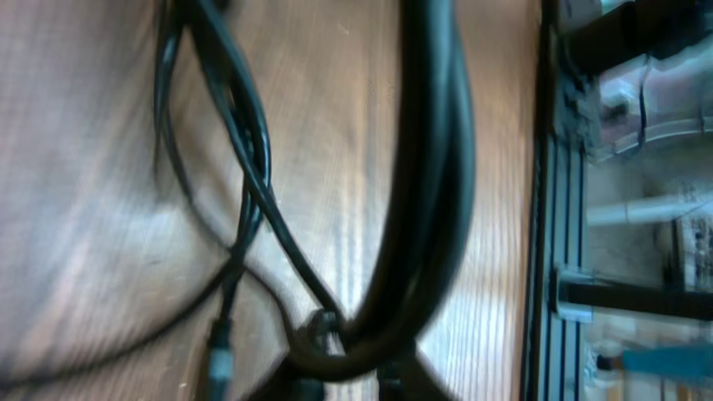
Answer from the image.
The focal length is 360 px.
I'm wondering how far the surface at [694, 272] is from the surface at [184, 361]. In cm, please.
283.2 centimeters.
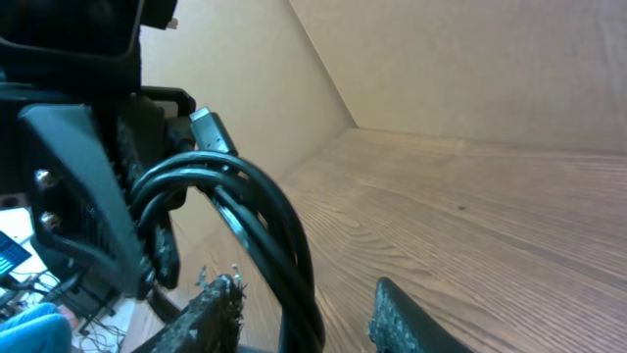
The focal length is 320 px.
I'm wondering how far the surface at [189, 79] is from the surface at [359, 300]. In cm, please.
73.4 centimeters.
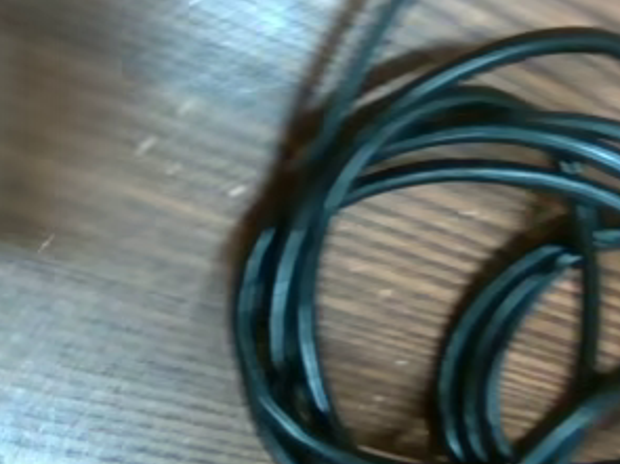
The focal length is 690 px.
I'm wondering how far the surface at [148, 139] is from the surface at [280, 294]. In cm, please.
4.0 centimeters.
